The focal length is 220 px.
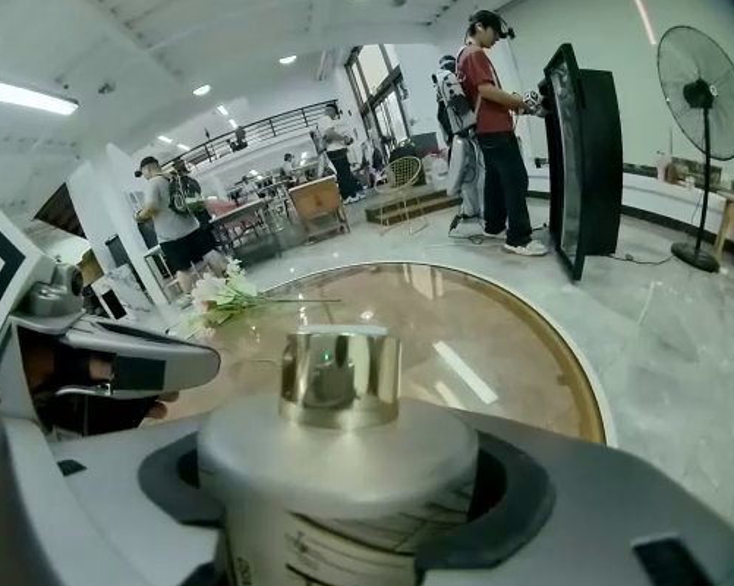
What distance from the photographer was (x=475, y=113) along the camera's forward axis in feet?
3.54

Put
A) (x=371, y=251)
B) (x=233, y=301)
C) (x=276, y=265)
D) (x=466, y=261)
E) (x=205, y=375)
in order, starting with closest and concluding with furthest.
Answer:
(x=205, y=375) < (x=233, y=301) < (x=466, y=261) < (x=371, y=251) < (x=276, y=265)

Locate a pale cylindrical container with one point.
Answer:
(328,513)

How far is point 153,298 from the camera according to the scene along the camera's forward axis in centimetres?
238.7

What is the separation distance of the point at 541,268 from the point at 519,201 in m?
0.43

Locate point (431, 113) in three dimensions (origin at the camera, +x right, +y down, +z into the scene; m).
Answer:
(1.162, -3.030, 3.135)

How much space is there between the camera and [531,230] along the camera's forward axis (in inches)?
47.96

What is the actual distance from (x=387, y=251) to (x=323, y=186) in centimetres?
130.5

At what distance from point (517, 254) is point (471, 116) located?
0.89 metres

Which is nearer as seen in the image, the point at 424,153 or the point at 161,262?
the point at 161,262

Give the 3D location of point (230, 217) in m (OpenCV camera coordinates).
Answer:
(-1.622, -0.928, 2.288)

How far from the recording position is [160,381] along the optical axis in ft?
0.31

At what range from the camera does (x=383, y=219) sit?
2.64 meters

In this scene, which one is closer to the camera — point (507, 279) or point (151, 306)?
point (507, 279)

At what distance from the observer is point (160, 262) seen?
2.41m

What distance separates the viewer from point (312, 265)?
6.586 feet

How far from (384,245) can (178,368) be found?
6.446ft

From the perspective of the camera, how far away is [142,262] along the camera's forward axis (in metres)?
2.16
